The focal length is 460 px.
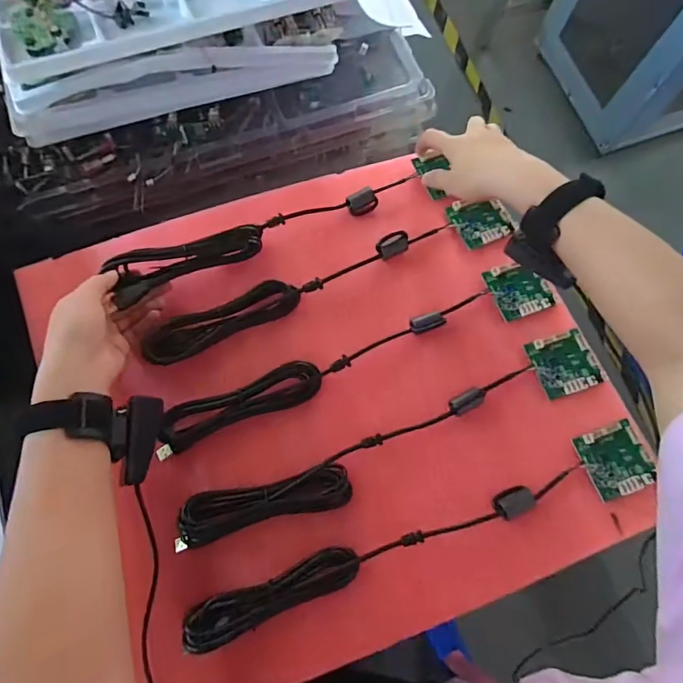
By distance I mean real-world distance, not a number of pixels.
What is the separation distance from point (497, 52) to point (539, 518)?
1.236 m

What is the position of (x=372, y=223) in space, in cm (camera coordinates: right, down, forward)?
(3.3, -12.6, 49.6)

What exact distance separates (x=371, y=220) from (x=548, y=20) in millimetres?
1086

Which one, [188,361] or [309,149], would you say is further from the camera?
[309,149]

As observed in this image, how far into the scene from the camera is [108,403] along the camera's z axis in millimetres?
356

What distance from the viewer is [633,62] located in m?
1.025

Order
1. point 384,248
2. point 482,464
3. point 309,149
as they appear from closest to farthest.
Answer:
point 482,464 → point 384,248 → point 309,149

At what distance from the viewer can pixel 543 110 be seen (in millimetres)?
1231

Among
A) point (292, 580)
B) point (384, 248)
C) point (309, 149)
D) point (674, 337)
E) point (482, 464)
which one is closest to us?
point (674, 337)

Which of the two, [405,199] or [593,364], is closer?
[593,364]

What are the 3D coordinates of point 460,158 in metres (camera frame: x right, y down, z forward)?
(0.114, -0.176, 0.444)

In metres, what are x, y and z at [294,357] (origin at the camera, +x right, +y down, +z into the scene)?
(-0.045, 0.015, 0.445)

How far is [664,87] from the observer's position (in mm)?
1001

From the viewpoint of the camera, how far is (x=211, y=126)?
1.816 feet

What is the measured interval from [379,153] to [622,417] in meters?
0.479

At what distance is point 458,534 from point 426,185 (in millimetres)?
349

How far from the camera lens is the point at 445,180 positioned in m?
0.464

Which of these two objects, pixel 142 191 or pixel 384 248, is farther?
pixel 142 191

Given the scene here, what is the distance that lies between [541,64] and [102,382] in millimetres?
1359

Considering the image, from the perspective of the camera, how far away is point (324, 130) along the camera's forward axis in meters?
0.597

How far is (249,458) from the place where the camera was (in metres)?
0.421

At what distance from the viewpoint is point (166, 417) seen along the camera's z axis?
0.400 meters

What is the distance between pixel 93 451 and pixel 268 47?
471 mm
